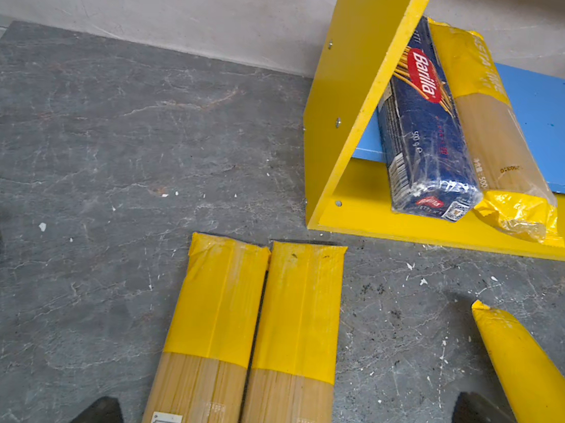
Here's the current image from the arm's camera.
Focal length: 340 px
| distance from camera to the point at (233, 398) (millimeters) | 302 |
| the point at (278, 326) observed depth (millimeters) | 345 |
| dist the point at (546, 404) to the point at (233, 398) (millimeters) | 289 |
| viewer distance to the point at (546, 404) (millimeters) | 307 |
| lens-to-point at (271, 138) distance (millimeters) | 515 |
